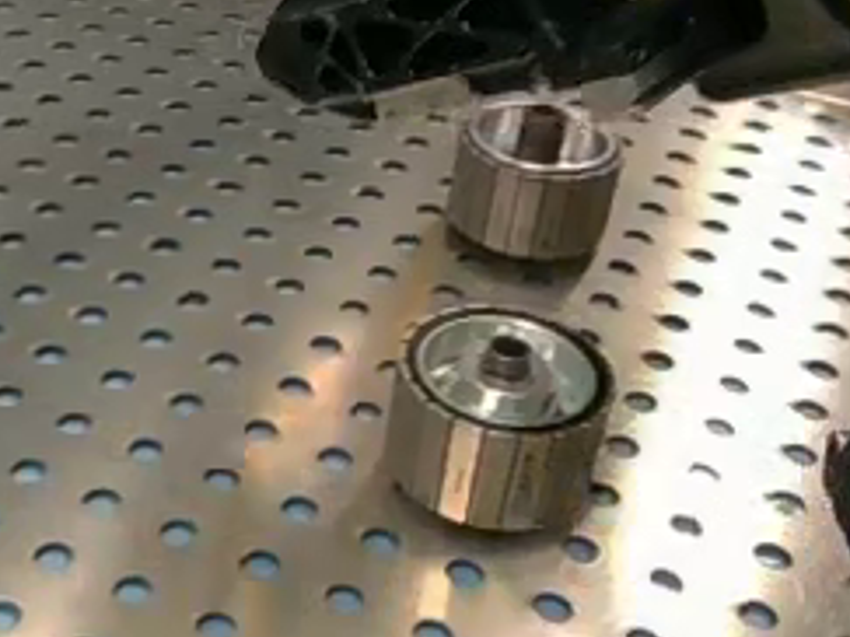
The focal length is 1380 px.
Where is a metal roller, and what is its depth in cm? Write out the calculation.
Location: (498, 390)
Endpoints: (469, 527), (521, 316)
Span in pixels = √((521 - 469)² + (527 - 316)²) = 217 px
True span ≈ 4.3 cm
Depth = focal length · true span / span in pixels = 1380 · 4.3 / 217 = 27.3 cm
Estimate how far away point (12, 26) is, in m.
0.44
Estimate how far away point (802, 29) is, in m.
0.21
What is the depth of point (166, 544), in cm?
25.9
